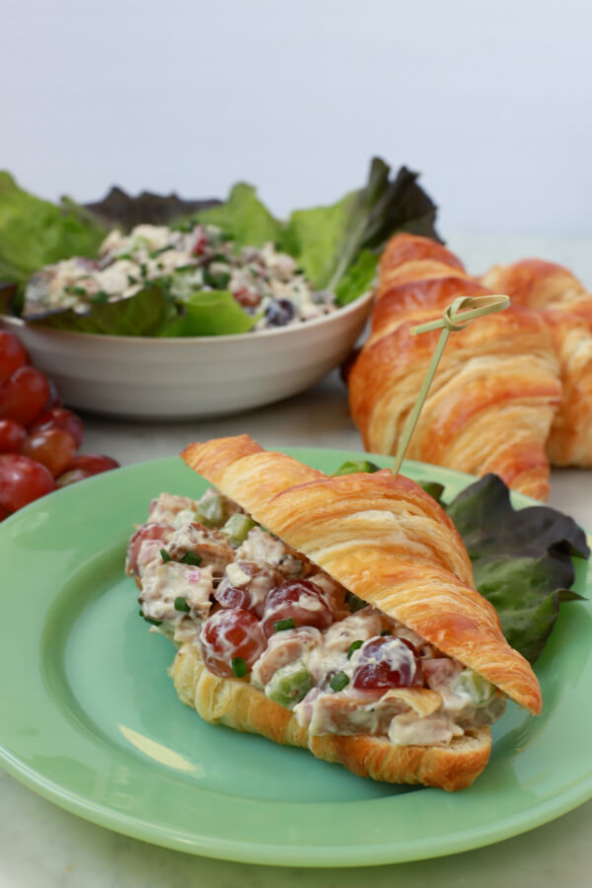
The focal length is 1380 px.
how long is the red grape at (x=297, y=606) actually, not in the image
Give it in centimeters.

2.2 cm

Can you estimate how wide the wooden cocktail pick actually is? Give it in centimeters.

1.2 cm

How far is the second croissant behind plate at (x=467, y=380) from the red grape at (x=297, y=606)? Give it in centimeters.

23.4 cm

